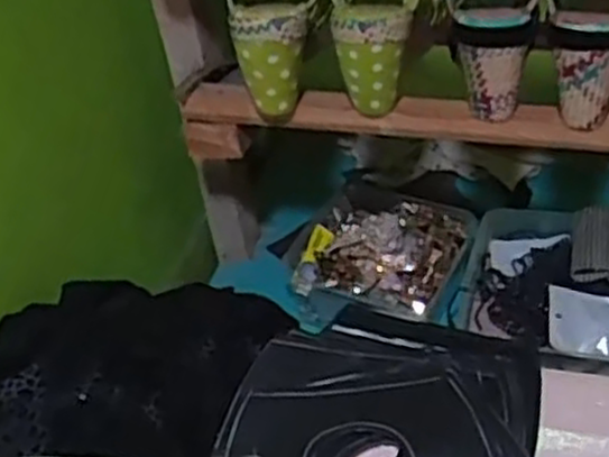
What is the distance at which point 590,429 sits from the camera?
602 mm

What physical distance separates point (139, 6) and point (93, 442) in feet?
1.448

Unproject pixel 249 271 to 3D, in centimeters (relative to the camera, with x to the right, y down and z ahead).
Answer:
(-5.7, 4.8, 96.6)

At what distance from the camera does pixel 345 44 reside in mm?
693

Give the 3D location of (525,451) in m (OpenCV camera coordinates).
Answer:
(0.149, 0.150, 0.570)

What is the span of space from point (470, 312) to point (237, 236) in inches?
10.73

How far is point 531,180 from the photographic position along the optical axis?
1.061 meters

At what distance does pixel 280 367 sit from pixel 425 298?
24.1 cm

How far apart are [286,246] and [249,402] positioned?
1.293 feet

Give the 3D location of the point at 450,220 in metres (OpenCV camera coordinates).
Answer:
(0.154, -0.007, 0.909)

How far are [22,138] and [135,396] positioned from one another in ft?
0.745

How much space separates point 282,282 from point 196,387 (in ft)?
1.115

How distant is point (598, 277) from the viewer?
0.795 meters

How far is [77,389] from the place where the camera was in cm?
63.5

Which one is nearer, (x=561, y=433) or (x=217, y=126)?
(x=561, y=433)

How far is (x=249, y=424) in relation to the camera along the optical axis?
1.998 ft

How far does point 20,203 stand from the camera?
71.1 cm

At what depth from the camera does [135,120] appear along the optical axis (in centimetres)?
91.3

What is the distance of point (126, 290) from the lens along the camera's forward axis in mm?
717
